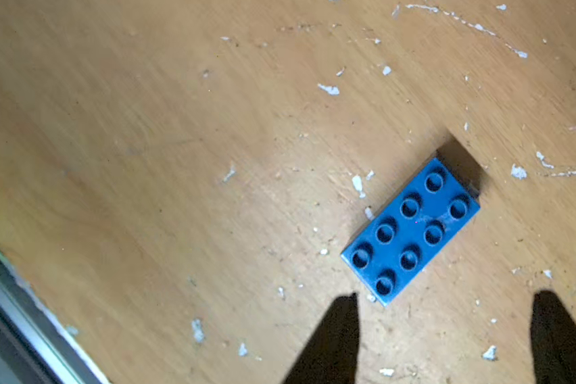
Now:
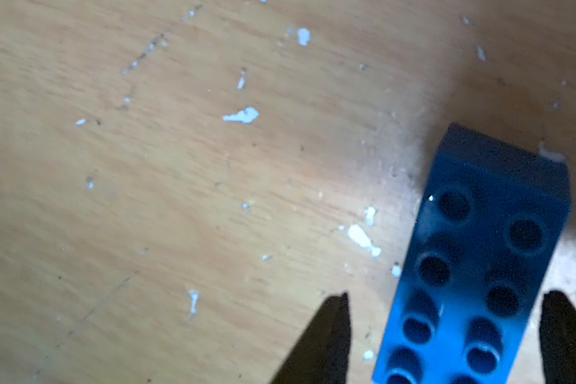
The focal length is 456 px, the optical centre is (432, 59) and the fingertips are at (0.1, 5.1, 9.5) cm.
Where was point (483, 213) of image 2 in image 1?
[443, 193]
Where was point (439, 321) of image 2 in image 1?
[396, 235]
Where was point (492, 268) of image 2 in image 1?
[434, 219]
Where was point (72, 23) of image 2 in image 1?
out of view
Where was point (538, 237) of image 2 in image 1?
[461, 215]
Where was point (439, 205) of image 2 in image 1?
[426, 179]
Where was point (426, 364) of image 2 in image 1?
[375, 255]
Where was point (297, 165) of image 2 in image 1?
[344, 130]
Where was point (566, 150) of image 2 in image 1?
[481, 189]
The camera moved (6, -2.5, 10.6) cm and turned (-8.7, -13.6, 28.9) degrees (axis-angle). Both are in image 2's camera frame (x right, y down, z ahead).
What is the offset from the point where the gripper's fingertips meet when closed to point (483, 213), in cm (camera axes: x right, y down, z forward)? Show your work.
Same point in image 1: (443, 193)
Lens distortion: small
Without the rotation = (443, 193) rotated by (8.7, 13.6, -28.9) degrees = (596, 78)
Disparity in y = 78 - 213 = -135 px
Pixels from centre = 78 - 59 = 19 px
Depth = (focal length * move down - pixels from centre * move ahead) / disparity = (456 * (-2.5) - 19 * 10.6) / (-135) = (-1140 - 201.4) / (-135) = -1341.4 / (-135) = 9.9 cm
Right of the camera ~ 1.1 cm
Down from the camera ~ 3.1 cm
Offset = (right, down, depth) - fingertips = (1.1, 3.1, 9.9) - (0.1, 5.1, 9.5) = (1.0, -2.0, 0.4) cm
Between the fingers? maybe
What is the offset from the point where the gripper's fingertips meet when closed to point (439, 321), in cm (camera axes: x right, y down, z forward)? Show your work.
Same point in image 1: (396, 235)
Lens distortion: small
Without the rotation = (396, 235) rotated by (8.7, 13.6, -28.9) degrees = (572, 135)
Disparity in y = 135 - 321 = -186 px
Pixels from centre = 135 - 59 = 76 px
Depth = (focal length * move down - pixels from centre * move ahead) / disparity = (456 * (-2.5) - 76 * 10.6) / (-186) = (-1140 - 805.6) / (-186) = -1945.6 / (-186) = 10.5 cm
Right of the camera ~ 0.1 cm
Down from the camera ~ 5.6 cm
Offset = (right, down, depth) - fingertips = (0.1, 5.6, 10.5) - (0.1, 5.1, 9.5) = (0.0, 0.5, 1.0) cm
Between the fingers? maybe
